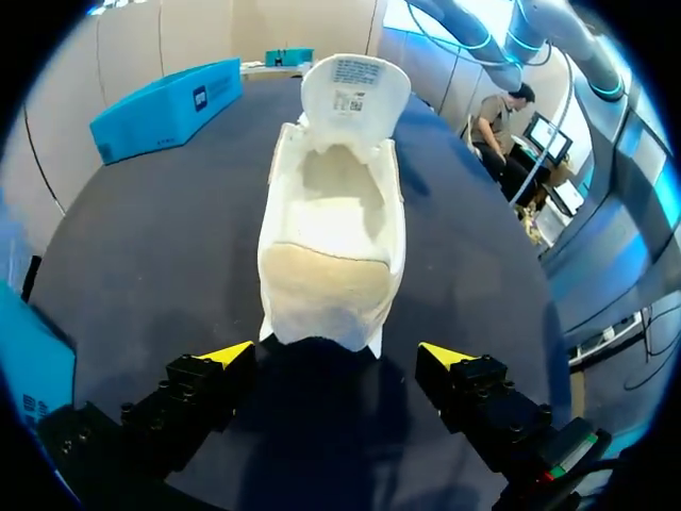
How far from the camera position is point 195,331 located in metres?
0.16

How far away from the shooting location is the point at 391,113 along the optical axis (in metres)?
0.15

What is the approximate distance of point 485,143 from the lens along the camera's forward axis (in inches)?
53.17

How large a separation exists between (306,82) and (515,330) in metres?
0.31

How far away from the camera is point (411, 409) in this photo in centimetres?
14.4

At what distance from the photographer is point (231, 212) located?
0.23 meters

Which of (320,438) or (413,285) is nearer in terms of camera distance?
(320,438)

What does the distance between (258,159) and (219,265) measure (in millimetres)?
190

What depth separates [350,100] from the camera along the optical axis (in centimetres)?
14.1

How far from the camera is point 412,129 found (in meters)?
0.45

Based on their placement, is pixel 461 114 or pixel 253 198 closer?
pixel 253 198

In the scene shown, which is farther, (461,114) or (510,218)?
(461,114)

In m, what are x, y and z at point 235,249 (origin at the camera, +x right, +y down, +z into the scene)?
(-0.103, -0.011, 0.208)

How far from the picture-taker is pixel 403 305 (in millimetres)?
196

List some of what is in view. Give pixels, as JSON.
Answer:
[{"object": "shoe", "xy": [332, 245]}]

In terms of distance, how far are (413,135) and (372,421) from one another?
20.11 inches

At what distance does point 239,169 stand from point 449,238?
0.30 metres

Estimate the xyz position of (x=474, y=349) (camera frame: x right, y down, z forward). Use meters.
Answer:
(0.130, 0.085, 0.176)
